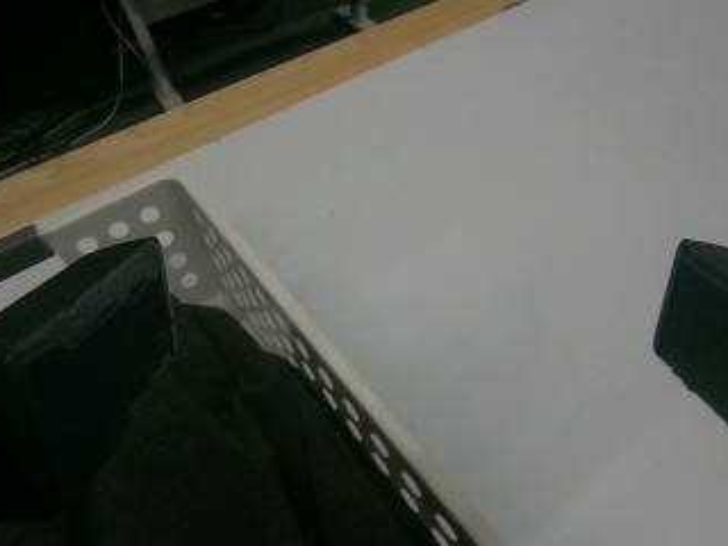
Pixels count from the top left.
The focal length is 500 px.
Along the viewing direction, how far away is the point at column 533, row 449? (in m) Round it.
0.22 meters.
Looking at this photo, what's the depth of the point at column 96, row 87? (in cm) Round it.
179 centimeters.
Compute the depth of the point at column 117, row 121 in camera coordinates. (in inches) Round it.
65 inches.
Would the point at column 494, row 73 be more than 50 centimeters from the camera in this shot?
Nope.
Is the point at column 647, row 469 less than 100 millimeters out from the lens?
Nope.
